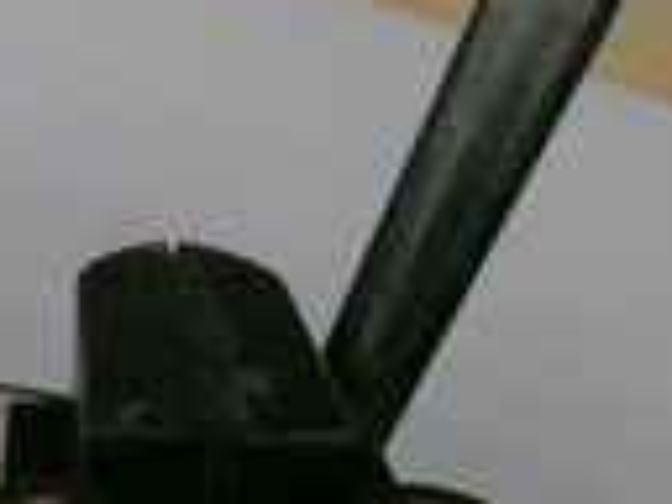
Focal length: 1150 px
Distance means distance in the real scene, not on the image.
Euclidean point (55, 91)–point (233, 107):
4 centimeters
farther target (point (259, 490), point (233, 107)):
point (233, 107)
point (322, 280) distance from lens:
22 centimeters
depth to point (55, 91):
23 centimeters
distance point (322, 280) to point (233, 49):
6 centimeters
